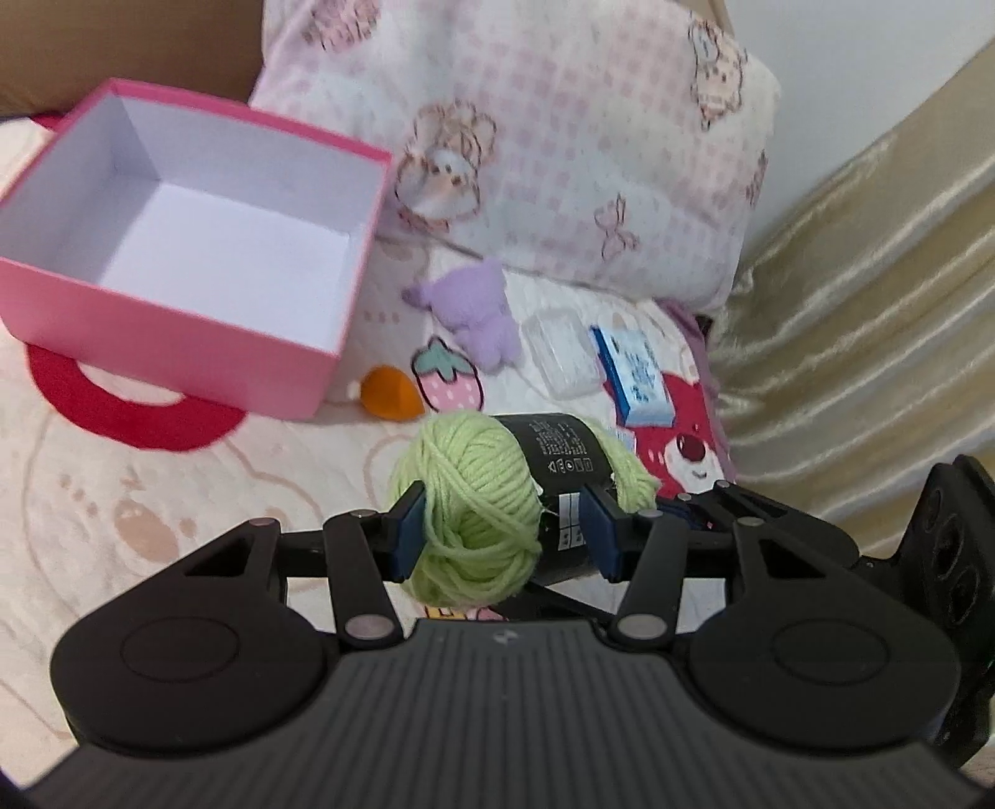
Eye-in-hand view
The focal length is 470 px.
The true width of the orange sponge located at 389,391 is 4.2cm.
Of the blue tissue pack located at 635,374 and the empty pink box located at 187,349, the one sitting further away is the blue tissue pack.
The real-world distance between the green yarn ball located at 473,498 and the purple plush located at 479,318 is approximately 29.6cm.
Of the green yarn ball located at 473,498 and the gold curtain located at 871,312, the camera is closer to the green yarn ball.
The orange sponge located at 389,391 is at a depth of 33.7cm.
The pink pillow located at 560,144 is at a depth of 43.4cm.
